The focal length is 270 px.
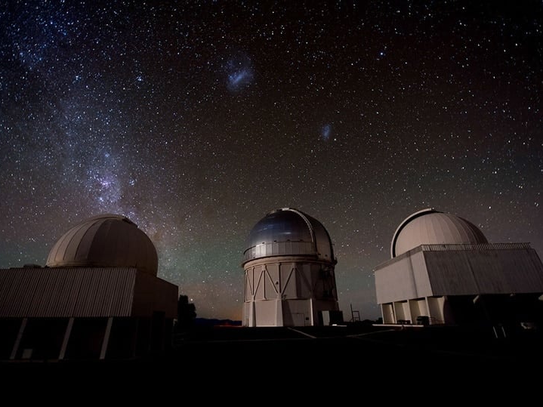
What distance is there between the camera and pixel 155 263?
57.9ft

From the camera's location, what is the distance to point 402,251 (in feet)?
86.8

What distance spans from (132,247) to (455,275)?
70.8 ft

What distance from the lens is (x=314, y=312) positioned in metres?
27.2

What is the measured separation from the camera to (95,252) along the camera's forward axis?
48.1 feet

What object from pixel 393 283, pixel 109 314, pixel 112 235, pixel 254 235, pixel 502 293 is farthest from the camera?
pixel 254 235

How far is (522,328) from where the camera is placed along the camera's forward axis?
647 inches

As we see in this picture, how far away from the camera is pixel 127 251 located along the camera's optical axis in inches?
611

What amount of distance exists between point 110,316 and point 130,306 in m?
0.80

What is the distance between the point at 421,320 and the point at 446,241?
7441 millimetres

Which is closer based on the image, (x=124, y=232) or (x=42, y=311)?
(x=42, y=311)

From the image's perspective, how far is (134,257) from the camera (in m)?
15.8

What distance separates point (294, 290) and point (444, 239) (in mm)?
14323

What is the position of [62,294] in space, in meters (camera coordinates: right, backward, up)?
(-9.23, -11.70, -4.03)

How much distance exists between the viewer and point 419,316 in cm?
1957

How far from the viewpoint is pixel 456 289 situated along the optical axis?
18.9 m

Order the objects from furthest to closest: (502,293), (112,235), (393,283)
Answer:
(393,283)
(502,293)
(112,235)

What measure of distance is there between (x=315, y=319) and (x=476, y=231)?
652 inches

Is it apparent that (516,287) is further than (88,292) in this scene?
Yes

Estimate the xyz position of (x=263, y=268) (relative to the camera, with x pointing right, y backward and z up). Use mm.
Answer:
(-932, -29483, -7092)

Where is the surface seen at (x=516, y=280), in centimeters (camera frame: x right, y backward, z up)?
(1693, -1911, -533)

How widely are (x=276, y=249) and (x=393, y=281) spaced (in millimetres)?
11877

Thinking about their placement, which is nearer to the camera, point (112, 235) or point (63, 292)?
point (63, 292)
